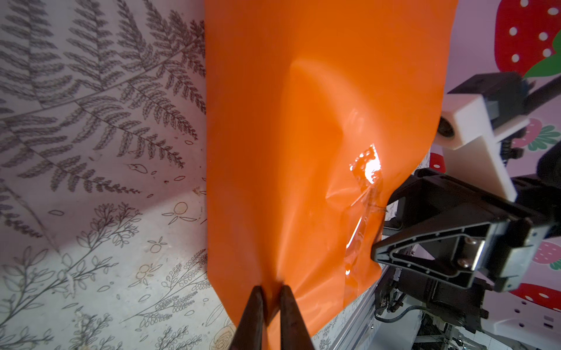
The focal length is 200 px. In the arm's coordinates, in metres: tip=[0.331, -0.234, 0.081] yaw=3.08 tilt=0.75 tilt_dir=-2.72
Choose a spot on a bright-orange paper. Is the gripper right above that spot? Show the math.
Bright-orange paper: at (326, 75)
Where the gripper would land: (245, 275)
Gap right in the image: about 0.009 m
Gap up in the image: about 0.091 m
Image right, in the arm's axes = (cos(yaw), sin(yaw)) = (cos(3.08), sin(3.08)) = (-0.998, 0.062)
Image up, in the arm's axes = (-sin(yaw), cos(yaw)) = (-0.062, -0.998)
Move = gap right * image right + gap up * image up = 0.009 * (-0.998, 0.062) + 0.091 * (-0.062, -0.998) = (-0.015, -0.090) m
Target = tip + move = (0.331, -0.234) + (-0.015, -0.090) = (0.316, -0.324) m
Distance to move = sqrt((-0.015)^2 + (-0.090)^2) = 0.091 m
Lined up (within 0.02 m)? 0.091 >= 0.02, so no
